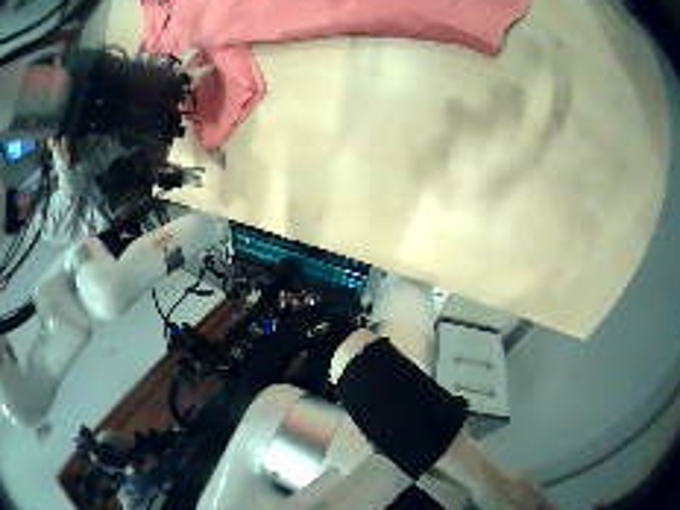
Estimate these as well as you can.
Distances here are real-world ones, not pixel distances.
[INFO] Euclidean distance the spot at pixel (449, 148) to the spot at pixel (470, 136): 1.0in.
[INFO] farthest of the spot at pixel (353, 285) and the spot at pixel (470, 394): The spot at pixel (470, 394).
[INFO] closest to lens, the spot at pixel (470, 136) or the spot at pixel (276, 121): The spot at pixel (470, 136).
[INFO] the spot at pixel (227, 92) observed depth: 9.8in.
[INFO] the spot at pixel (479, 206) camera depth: 9.3in.
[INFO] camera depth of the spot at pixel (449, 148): 8.5in.
